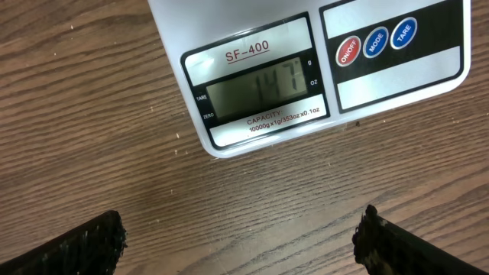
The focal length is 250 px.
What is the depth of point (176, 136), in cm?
15.8
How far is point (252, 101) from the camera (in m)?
0.136
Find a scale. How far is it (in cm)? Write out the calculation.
Position in the image: (291, 67)
Edges: (176, 78), (464, 78)
Size in the image = 464 - 176 = 288 px
Physical size ≈ 15.5 cm
Depth = focal length × physical size / size in the image = 250 × 15.5 / 288 = 13.5 cm
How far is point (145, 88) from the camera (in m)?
0.152
